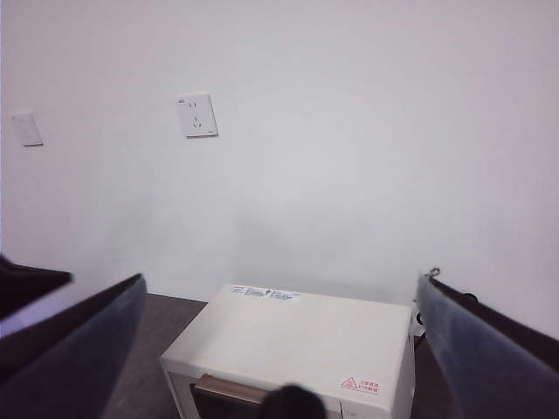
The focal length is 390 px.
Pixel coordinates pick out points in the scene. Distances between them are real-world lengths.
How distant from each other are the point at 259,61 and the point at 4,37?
71.3cm

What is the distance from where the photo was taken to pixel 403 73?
26.56 inches

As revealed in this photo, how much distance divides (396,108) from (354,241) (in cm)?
29.1

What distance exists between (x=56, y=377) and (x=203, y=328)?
62.5cm

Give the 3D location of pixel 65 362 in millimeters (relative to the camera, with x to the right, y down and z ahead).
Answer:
(-48, 34, 86)

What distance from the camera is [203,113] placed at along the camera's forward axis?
0.86 meters

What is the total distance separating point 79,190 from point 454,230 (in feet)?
3.22

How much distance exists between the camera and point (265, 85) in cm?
78.1

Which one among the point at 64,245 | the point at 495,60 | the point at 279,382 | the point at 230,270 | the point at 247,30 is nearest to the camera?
the point at 279,382

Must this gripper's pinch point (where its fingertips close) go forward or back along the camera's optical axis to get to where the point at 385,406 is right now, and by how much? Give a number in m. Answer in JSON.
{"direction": "forward", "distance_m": 0.360}

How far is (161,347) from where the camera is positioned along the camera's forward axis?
953mm

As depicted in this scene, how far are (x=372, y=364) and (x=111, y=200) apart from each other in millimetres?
840

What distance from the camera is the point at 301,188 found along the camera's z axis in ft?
2.77

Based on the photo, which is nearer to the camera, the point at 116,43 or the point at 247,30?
the point at 247,30

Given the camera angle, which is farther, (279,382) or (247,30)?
(247,30)

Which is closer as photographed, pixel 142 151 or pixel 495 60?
pixel 495 60

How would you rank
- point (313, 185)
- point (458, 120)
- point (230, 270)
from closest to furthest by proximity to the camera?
1. point (458, 120)
2. point (313, 185)
3. point (230, 270)

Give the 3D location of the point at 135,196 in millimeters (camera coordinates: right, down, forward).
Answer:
(-399, -30, 1045)

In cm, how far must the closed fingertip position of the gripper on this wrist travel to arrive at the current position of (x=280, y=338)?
53.2

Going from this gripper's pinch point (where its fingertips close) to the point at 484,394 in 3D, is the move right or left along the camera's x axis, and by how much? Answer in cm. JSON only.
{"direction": "right", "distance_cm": 4.8}

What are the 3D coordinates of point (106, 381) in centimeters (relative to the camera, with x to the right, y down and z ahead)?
(-4.7, 4.5, 10.3)

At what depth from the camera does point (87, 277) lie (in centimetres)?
126.6

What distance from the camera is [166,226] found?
1047 millimetres

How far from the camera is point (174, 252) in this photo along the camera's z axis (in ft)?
3.53

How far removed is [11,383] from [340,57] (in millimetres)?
716

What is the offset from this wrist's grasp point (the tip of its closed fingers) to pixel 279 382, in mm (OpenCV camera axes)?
(-11, 211, 419)

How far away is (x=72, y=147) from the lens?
1057 millimetres
